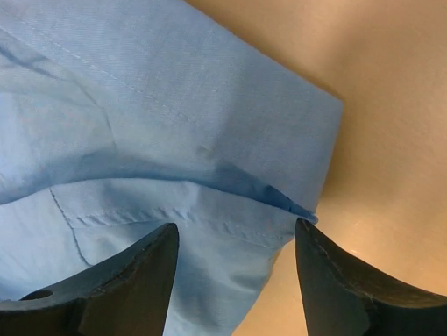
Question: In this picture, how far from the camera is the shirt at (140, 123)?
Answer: It's about 6.1 inches away.

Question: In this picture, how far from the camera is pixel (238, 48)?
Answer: It's about 5.5 inches away.

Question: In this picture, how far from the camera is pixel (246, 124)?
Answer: It's about 5.7 inches away.

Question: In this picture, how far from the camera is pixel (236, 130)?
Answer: It's about 5.7 inches away.

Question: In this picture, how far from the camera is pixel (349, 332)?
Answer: It's about 2.8 inches away.

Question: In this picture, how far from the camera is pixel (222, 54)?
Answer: It's about 5.6 inches away.

